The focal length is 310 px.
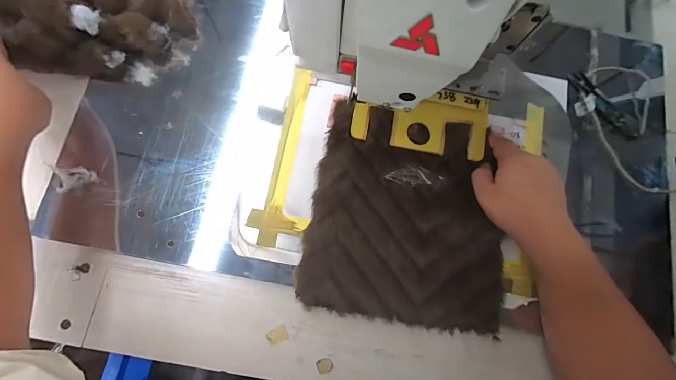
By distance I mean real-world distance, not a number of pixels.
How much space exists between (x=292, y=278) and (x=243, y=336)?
0.312ft

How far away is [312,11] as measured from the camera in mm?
231

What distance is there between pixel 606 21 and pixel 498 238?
1.427 ft

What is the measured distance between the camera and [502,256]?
0.398m

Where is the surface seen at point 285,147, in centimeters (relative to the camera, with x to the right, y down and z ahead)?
(-7.0, -5.7, 41.5)

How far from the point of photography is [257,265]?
1.271 feet

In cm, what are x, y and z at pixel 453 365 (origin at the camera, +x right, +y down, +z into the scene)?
(14.5, 22.1, 38.8)

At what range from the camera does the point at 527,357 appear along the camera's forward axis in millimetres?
388

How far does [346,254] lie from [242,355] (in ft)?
0.584

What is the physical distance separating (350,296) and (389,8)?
297mm

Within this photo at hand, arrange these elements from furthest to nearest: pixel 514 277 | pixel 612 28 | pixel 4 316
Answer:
1. pixel 612 28
2. pixel 514 277
3. pixel 4 316

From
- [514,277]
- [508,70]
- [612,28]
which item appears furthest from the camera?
[612,28]

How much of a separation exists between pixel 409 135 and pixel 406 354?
282mm

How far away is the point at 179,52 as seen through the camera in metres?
0.462

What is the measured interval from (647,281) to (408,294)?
40.4 cm

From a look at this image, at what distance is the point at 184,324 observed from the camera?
1.241 ft

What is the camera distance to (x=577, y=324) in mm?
333

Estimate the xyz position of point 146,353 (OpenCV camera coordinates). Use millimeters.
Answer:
(-233, 199, 375)

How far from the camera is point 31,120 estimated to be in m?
0.345

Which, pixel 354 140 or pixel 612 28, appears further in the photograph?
pixel 612 28

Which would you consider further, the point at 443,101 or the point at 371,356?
the point at 443,101

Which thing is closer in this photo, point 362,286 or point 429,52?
point 429,52

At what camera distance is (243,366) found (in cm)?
37.7
